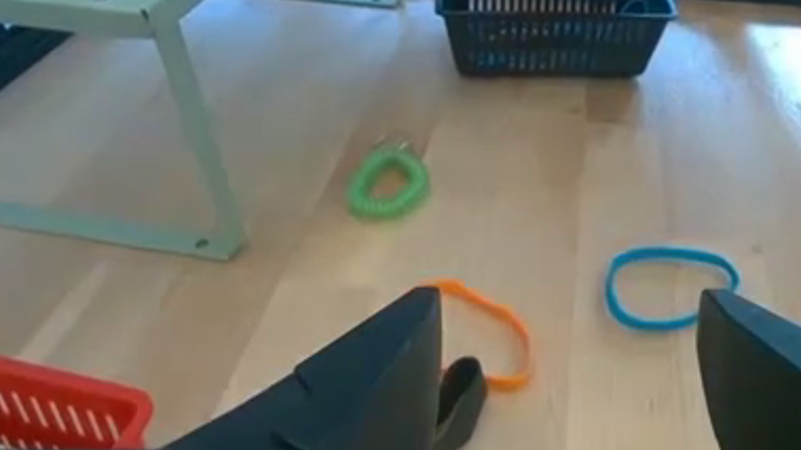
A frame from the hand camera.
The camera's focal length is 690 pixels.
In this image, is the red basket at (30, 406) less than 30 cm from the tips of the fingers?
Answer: Yep
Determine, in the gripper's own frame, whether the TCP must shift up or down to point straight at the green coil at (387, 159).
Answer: Down
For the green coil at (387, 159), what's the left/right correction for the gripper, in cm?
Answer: Left: 7.9 cm
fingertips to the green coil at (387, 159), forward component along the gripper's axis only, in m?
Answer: 0.283 m
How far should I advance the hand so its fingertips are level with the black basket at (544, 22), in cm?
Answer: 35.2 cm
